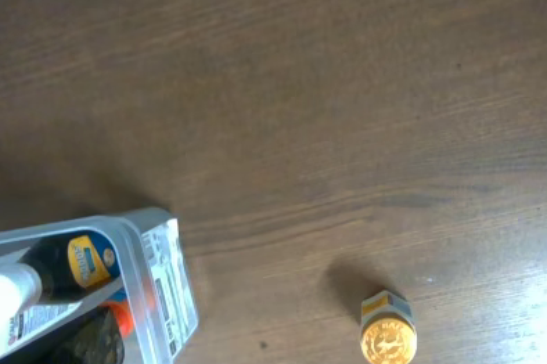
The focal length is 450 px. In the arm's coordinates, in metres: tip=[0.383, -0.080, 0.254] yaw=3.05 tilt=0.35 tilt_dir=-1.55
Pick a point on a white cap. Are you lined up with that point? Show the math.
White cap: at (6, 292)
Spot straight below the gripper: (352, 186)
Error right in the picture ≈ -0.197 m
Error up in the picture ≈ -0.050 m
Picture right, in the arm's axes = (cos(yaw), sin(yaw)) = (cos(3.05), sin(3.05)) = (-0.996, 0.091)
Picture up, in the arm's axes = (-sin(yaw), cos(yaw)) = (-0.091, -0.996)
Move = error right × picture right + error up × picture up = -0.197 × (-0.996, 0.091) + (-0.050) × (-0.091, -0.996) = (0.201, 0.032) m
Target = tip + move = (0.383, -0.080) + (0.201, 0.032) = (0.584, -0.048) m
Length of the move = √(0.201² + 0.032²) = 0.204 m
Lined up (within 0.02 m)? 0.204 ≥ 0.02, so no
